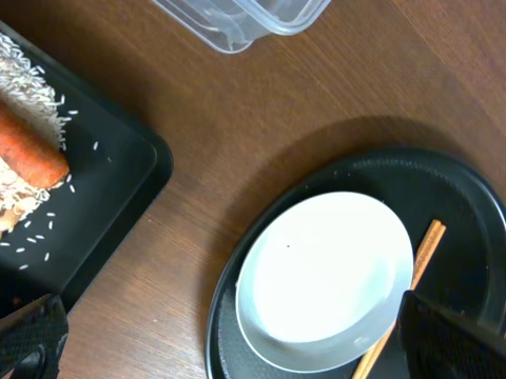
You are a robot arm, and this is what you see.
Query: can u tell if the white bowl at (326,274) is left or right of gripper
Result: Hmm, right.
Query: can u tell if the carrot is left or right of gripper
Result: Hmm, left.
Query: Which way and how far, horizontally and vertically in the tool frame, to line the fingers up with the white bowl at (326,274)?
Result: Shift 92 mm right and 154 mm down.
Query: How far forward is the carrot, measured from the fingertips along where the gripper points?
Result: About 142 mm, forward only.
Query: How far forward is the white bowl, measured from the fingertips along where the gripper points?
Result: Around 201 mm to go.
